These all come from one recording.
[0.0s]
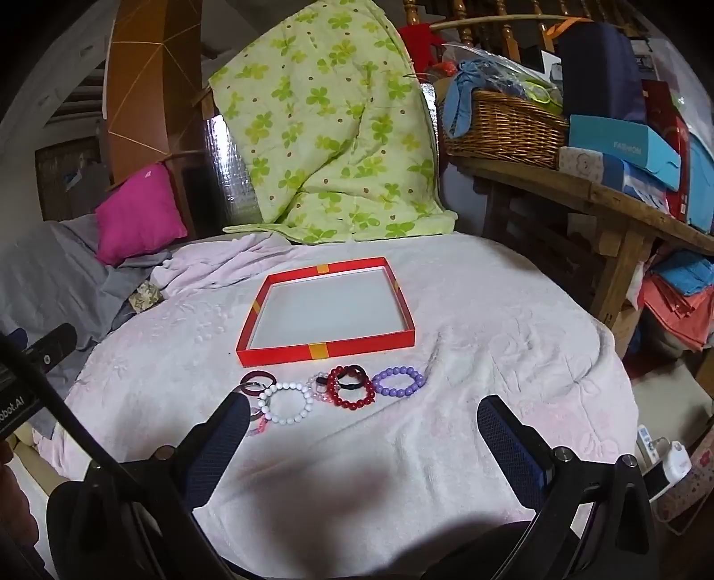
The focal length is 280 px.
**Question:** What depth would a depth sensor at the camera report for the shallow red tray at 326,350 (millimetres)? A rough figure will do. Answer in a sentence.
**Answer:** The shallow red tray at 326,350 sits about 381 millimetres away.

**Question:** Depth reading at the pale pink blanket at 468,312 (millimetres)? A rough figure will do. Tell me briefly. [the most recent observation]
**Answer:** 457 millimetres or so.

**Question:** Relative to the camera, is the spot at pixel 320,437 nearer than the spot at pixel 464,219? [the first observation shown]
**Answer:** Yes

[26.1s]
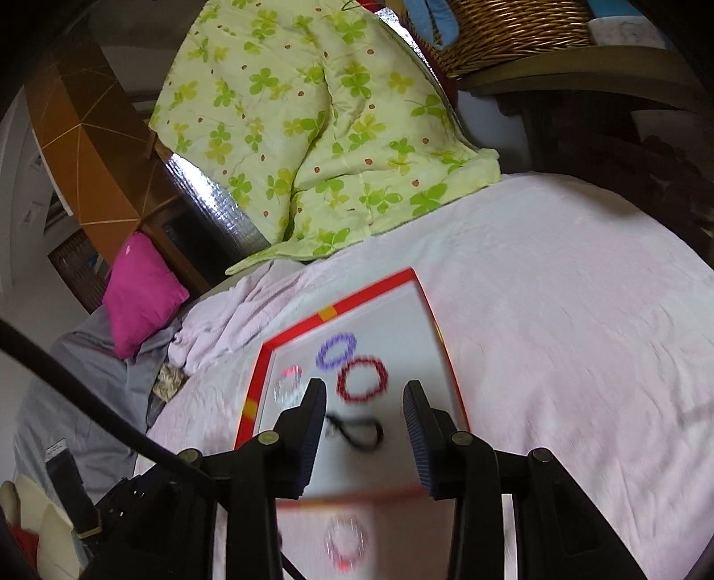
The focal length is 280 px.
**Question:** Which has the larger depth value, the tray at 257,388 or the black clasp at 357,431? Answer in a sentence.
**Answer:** The tray is further.

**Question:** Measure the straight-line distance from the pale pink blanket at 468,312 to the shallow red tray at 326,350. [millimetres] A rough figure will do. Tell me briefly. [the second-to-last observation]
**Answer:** Close to 255 millimetres.

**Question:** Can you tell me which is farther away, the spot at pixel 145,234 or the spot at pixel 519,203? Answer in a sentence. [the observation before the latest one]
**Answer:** That's the spot at pixel 519,203.

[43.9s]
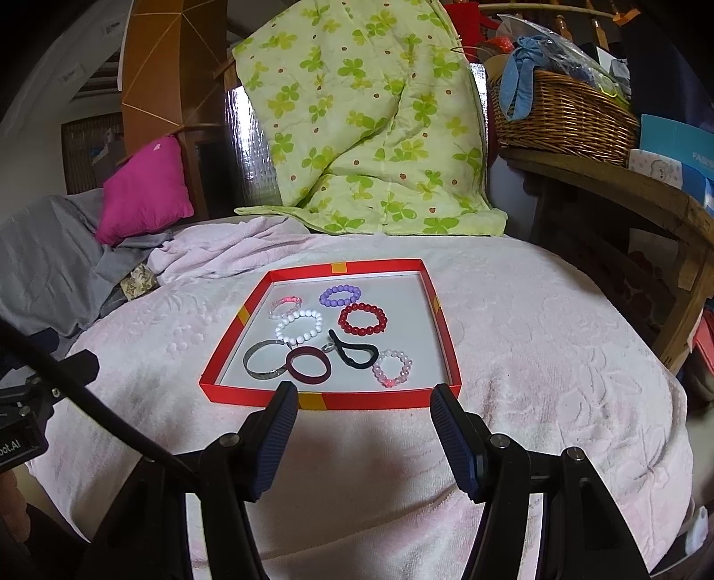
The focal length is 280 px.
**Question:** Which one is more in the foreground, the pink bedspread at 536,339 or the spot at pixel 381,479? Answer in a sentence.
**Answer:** The spot at pixel 381,479 is nearer the lens.

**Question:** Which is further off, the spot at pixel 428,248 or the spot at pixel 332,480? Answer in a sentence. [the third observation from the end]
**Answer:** It's the spot at pixel 428,248.

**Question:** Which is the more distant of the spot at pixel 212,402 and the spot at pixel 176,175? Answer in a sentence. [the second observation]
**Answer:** I'd go with the spot at pixel 176,175.

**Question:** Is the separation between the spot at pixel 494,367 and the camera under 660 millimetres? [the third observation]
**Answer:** Yes

